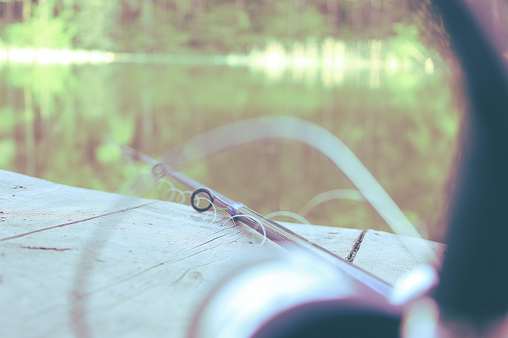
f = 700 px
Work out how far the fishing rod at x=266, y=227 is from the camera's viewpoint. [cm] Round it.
~93 centimeters
